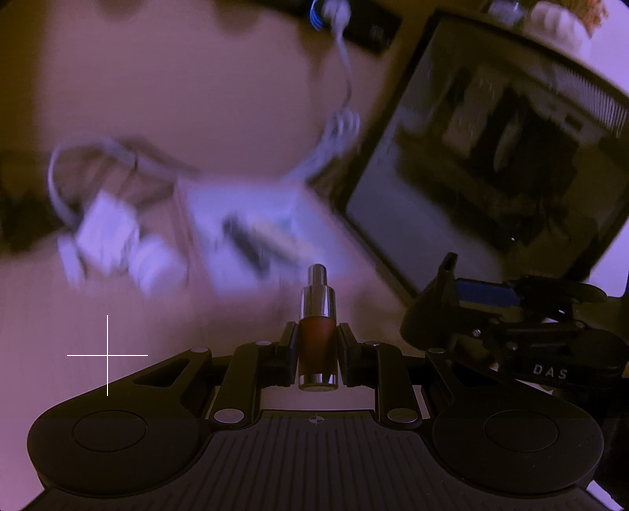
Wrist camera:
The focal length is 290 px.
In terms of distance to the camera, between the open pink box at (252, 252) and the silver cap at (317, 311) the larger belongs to the open pink box.
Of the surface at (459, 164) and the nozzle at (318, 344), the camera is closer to the nozzle at (318, 344).
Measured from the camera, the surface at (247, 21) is 27.4 cm away.
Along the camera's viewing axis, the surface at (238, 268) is 34.8 cm out.
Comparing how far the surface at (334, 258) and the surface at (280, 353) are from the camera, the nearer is the surface at (280, 353).
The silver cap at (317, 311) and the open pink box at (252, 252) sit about 24.7 cm from each other.
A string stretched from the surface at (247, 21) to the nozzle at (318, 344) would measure 38.0 cm.
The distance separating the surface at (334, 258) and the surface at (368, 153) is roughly 18.1 cm.
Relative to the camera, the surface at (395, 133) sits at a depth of 43.5 cm.
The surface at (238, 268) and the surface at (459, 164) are 32.1 cm apart.
